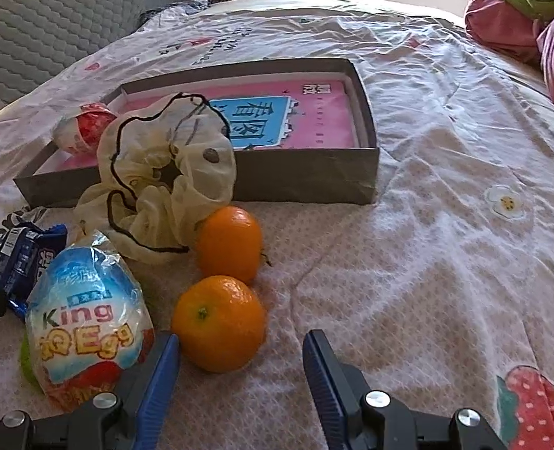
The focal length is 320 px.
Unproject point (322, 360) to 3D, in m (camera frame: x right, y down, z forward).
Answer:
(0.015, 0.042, 0.093)

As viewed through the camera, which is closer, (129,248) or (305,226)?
(129,248)

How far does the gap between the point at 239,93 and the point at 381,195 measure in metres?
0.23

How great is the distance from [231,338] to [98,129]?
10.10 inches

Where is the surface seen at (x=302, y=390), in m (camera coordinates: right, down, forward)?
(0.011, 0.066, 0.117)

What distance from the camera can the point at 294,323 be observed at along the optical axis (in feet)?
0.45

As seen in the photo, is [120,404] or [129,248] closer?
[120,404]

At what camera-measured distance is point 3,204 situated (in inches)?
9.43

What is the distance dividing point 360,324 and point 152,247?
0.10 m

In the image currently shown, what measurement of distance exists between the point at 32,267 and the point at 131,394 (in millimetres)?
141

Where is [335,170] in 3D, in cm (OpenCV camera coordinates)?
(3.4, -3.2, 18.5)

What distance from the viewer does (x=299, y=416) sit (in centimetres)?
10.9

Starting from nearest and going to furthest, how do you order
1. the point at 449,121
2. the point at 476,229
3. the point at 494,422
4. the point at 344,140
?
the point at 494,422
the point at 476,229
the point at 344,140
the point at 449,121

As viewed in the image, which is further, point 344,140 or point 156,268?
point 344,140

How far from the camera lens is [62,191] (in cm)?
21.8

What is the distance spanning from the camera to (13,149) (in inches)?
13.12

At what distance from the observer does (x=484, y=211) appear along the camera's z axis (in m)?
0.19

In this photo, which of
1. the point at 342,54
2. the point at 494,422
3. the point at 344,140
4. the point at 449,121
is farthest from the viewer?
the point at 342,54

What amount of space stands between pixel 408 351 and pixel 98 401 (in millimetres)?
119

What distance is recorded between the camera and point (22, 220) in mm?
214

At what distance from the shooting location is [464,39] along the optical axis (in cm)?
58.2

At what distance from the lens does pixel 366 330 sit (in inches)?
5.16

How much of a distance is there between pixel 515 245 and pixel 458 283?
0.246 feet
